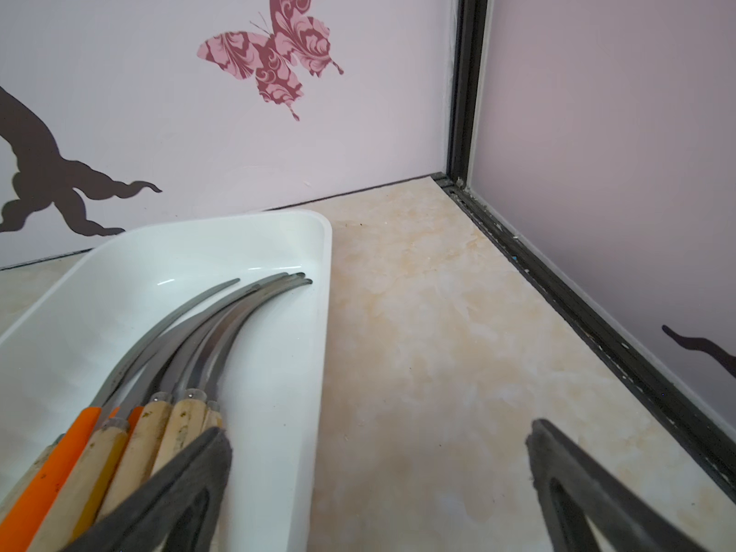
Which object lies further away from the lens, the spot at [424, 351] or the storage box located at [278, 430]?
The spot at [424, 351].

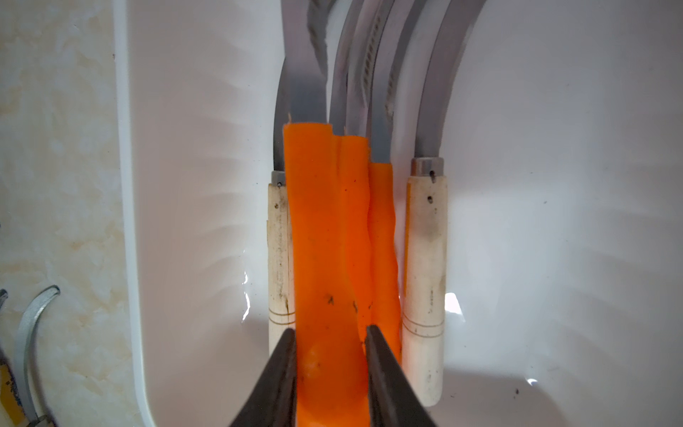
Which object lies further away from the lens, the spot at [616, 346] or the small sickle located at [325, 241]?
The spot at [616, 346].

